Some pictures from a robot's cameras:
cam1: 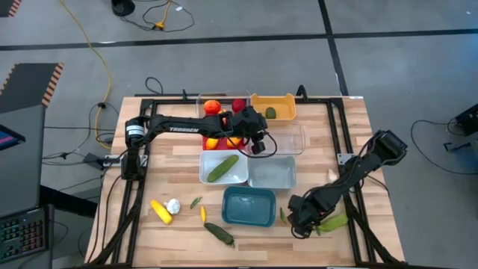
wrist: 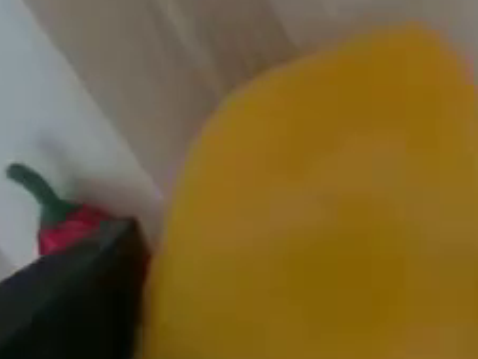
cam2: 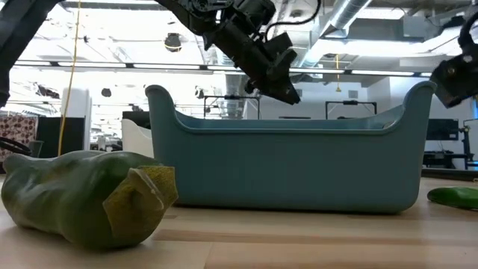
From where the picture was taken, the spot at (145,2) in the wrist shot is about 0.108 m away.
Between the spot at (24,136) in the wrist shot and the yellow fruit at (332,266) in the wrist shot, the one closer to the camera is the yellow fruit at (332,266) in the wrist shot.
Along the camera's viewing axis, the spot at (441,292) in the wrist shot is 0.079 m out.
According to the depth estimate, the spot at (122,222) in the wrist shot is 0.105 m from the camera.
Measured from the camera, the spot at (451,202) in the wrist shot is 0.080 m away.
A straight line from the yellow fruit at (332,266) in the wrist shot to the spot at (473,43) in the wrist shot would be 0.046 m long.
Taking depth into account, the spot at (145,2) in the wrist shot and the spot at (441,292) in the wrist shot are 0.062 m apart.
